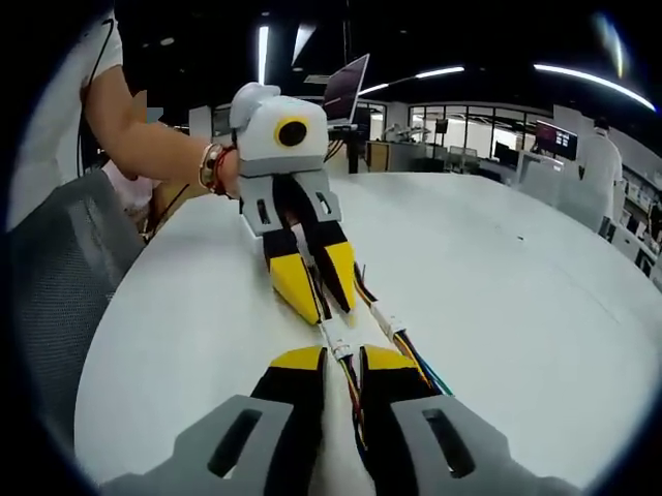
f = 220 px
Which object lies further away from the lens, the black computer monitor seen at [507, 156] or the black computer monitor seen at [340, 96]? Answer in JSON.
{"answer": "black computer monitor seen at [507, 156]"}

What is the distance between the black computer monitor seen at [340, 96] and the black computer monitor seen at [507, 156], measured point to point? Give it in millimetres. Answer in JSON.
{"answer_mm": 4674}

